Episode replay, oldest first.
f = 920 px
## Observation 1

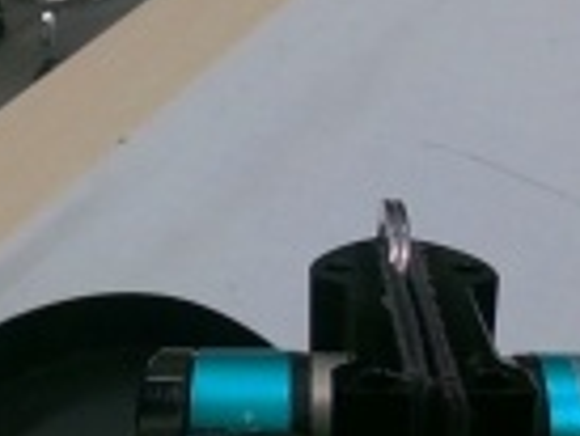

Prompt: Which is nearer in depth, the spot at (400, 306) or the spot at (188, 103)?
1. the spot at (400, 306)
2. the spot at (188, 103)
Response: 1

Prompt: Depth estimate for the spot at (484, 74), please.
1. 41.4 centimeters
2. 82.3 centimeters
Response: 1

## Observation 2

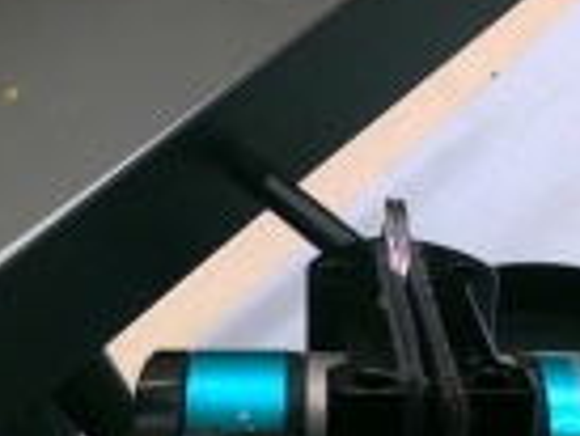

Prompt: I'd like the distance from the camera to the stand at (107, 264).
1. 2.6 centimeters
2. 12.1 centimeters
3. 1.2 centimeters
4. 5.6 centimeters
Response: 2

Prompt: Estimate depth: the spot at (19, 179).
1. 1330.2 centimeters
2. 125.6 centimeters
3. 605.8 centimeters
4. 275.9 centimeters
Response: 2

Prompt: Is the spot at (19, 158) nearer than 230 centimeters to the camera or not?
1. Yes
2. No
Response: 1

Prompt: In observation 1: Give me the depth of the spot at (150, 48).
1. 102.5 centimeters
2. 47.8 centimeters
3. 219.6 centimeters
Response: 2

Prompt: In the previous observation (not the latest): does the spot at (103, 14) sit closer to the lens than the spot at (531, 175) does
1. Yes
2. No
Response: 2

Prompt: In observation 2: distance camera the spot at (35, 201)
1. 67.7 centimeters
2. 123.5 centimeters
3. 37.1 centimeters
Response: 2

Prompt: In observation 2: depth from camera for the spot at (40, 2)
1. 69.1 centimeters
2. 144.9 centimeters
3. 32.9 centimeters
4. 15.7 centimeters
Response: 2

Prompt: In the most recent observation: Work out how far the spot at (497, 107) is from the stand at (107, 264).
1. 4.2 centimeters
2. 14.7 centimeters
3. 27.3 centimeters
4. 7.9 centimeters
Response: 3

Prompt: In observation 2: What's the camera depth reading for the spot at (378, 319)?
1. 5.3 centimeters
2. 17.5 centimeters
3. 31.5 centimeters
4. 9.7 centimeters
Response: 4

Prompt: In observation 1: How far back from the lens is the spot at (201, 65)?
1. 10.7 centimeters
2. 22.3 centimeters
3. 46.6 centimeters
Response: 3

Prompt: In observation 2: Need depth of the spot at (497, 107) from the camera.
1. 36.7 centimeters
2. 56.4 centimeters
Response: 1

